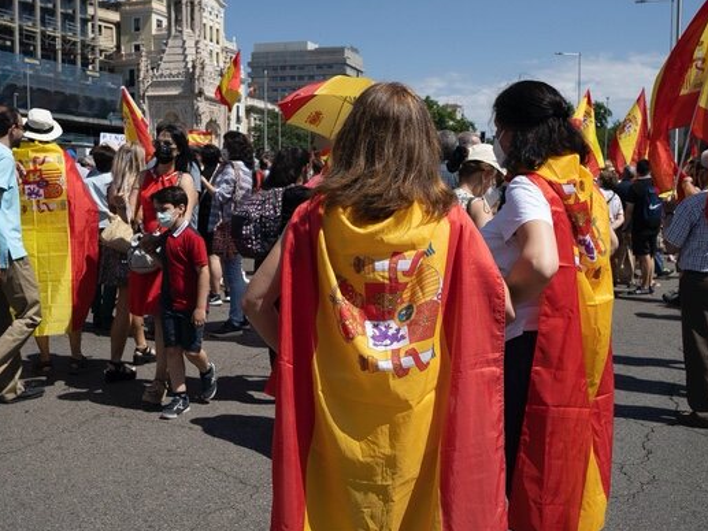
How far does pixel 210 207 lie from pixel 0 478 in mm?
5207

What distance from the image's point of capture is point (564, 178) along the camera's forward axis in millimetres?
3109

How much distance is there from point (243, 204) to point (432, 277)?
454 centimetres

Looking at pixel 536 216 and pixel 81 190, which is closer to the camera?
pixel 536 216

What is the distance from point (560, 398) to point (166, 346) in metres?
4.02

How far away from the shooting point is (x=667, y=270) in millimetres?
17593

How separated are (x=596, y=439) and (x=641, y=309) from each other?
32.1ft

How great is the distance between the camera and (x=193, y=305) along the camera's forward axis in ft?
20.7

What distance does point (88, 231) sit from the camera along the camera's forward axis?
7353mm

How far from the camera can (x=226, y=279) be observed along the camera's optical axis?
9694mm

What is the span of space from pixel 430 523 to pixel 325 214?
0.94 meters

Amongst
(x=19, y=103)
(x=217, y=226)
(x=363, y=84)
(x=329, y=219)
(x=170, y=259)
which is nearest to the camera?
(x=329, y=219)

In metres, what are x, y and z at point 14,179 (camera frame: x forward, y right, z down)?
(6.49, -2.46, -0.62)

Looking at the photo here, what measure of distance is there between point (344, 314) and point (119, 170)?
5.90 meters

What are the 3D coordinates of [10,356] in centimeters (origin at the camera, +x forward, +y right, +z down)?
(655, -252, 67)

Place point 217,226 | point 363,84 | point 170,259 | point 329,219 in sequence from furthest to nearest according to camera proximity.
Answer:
point 217,226, point 170,259, point 363,84, point 329,219

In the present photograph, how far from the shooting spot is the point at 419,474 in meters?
2.56

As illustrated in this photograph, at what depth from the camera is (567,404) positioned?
2.95 m

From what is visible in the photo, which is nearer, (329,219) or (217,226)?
(329,219)

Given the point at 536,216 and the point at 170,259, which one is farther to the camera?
the point at 170,259

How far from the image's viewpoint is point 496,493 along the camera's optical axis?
2.60 metres

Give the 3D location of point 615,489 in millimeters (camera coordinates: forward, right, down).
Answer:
(4983, 1473, 1262)

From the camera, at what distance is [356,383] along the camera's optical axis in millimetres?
2528
